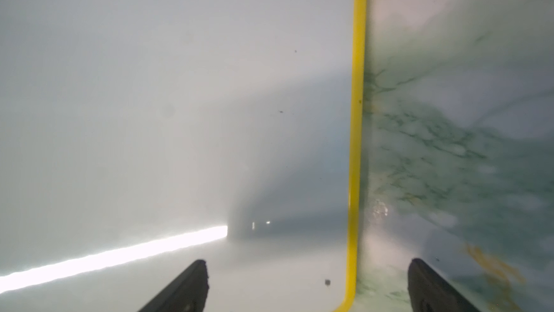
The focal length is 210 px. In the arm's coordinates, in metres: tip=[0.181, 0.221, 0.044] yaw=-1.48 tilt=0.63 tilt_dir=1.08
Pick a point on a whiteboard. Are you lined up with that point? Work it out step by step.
Whiteboard: pixel (175, 81)
Spot straight below the gripper: (332, 236)
Gap right in the image: about -0.073 m
Gap up in the image: about 0.081 m
Image right, in the arm's axes = (cos(yaw), sin(yaw)) = (cos(-1.48), sin(-1.48)) = (0.091, -0.996)
Image up, in the arm's axes = (-sin(yaw), cos(yaw)) = (0.996, 0.091)
Move = gap right * image right + gap up * image up = -0.073 * (0.091, -0.996) + 0.081 * (0.996, 0.091) = (0.074, 0.080) m
Goal = tip + move = (0.181, 0.221) + (0.074, 0.080) = (0.255, 0.301) m
Length of the move = sqrt(0.074^2 + 0.080^2) = 0.109 m
Lined up (within 0.02 m)? 0.109 >= 0.02, so no
